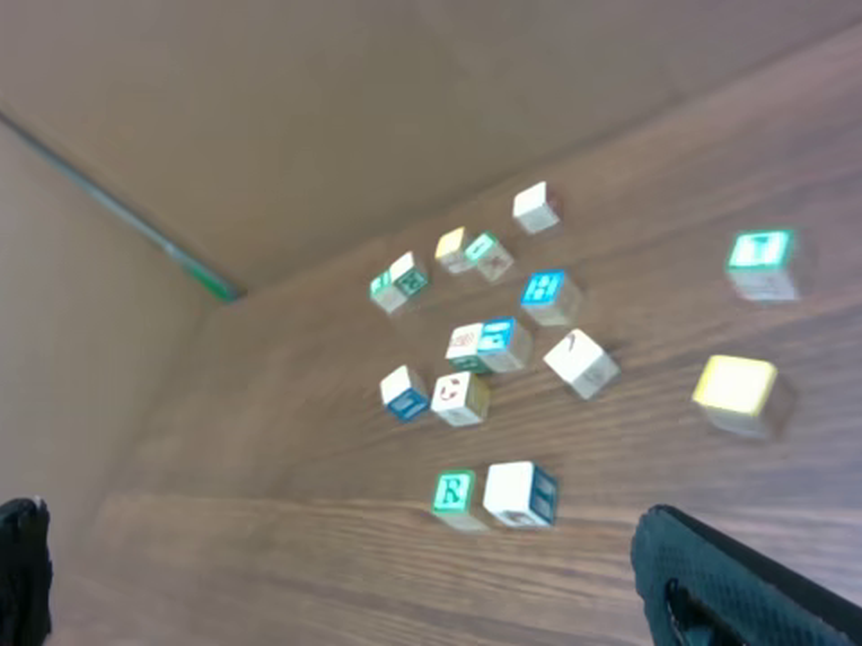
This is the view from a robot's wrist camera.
Could you estimate how far the yellow cube @ x=744, y=395 is from the camera? Report lengths in cm. Reply in plain English.
From the lens, the yellow cube @ x=744, y=395 is about 29.1 centimetres away.

The pale cube @ x=580, y=361 less wide than 2 centimetres? Reply YES or NO.
NO

